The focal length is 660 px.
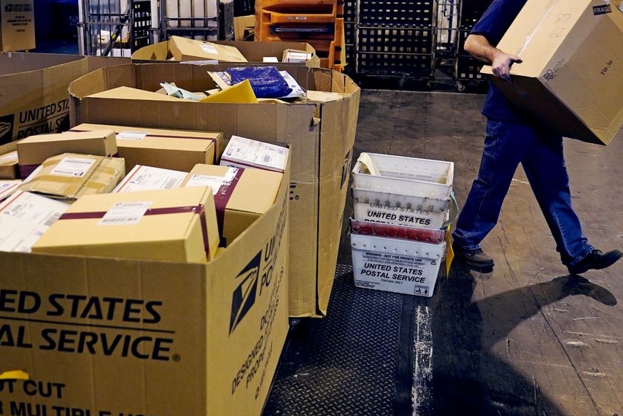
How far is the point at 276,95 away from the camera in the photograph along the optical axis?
7.95 ft

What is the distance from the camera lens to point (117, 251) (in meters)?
1.10

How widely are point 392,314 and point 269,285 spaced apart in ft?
4.35

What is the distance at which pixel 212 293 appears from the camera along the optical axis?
1066mm

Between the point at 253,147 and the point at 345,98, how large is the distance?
0.45 meters

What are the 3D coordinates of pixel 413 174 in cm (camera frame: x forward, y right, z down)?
(319, 48, -16)

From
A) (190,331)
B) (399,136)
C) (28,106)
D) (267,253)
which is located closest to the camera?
(190,331)

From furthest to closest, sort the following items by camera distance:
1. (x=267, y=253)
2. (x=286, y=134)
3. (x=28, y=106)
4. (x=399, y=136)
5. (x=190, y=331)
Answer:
(x=399, y=136), (x=28, y=106), (x=286, y=134), (x=267, y=253), (x=190, y=331)

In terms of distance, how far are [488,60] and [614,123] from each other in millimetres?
557

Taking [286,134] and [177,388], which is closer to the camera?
[177,388]

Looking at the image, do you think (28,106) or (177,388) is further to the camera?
(28,106)

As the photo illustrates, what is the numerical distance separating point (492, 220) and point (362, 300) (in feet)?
2.57

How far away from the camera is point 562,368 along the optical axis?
2.36m

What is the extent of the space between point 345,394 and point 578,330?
105 centimetres

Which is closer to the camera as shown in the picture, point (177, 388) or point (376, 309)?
point (177, 388)

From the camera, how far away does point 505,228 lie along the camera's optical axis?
369 centimetres

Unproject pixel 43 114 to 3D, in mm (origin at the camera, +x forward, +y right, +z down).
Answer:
(2557, -1074, -373)

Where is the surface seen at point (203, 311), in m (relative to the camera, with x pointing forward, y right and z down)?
(1.05, -0.17, 0.17)

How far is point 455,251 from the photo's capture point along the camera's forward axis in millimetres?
3239

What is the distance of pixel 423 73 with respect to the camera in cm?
825

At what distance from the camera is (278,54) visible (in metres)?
3.83

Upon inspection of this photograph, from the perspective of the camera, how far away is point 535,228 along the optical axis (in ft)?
12.1

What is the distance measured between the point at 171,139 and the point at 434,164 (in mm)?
1605
